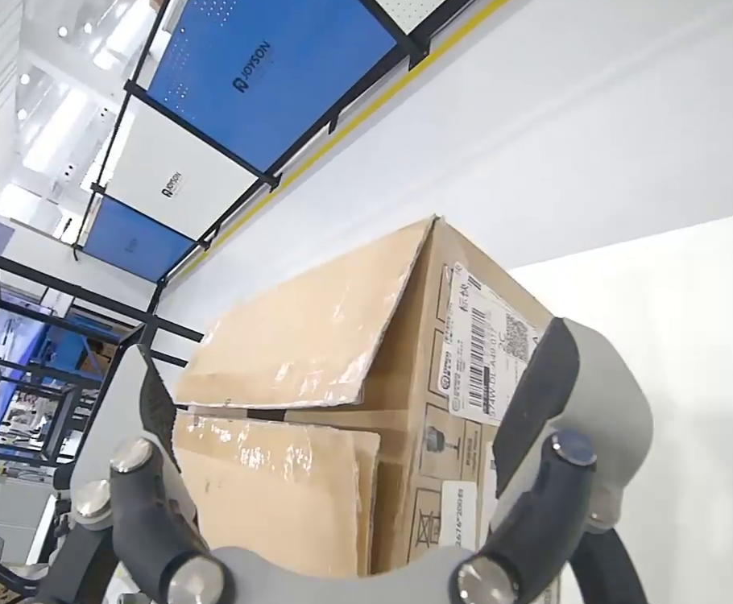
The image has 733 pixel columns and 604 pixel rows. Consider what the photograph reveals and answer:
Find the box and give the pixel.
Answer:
[305, 345]

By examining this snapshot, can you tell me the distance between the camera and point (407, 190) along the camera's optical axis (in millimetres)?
1689

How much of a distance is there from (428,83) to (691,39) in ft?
3.79

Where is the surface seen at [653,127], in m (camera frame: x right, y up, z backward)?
(0.724, 0.433, -0.962)

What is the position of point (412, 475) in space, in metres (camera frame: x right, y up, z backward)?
(0.019, -0.076, -0.163)

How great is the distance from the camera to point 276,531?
0.19 metres

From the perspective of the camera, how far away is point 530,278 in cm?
34.0

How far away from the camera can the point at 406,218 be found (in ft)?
5.31

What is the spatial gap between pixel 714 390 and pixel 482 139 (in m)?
1.40

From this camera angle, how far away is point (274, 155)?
2926 mm

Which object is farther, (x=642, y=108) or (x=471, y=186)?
(x=471, y=186)

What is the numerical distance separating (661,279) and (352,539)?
261 millimetres

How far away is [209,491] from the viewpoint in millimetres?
269

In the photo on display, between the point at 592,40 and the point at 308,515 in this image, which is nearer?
the point at 308,515

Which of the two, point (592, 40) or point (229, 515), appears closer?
point (229, 515)

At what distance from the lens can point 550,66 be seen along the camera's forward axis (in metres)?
1.32

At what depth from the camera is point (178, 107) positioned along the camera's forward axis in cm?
262.7

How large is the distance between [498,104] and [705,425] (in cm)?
150.1
